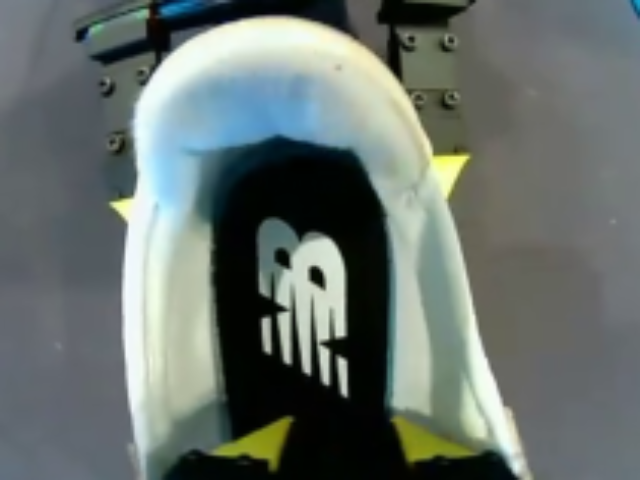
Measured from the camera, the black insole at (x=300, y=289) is 114 mm away.
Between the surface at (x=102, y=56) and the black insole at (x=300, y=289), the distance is 103 mm.
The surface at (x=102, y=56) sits 99 mm from the camera.
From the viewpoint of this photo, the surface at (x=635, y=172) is 167 mm away.
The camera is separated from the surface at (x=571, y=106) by 169 mm.
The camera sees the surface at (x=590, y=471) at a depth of 155 mm.
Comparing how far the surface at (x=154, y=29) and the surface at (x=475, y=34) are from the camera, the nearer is the surface at (x=154, y=29).
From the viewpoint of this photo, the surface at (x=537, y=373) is 160 mm away.
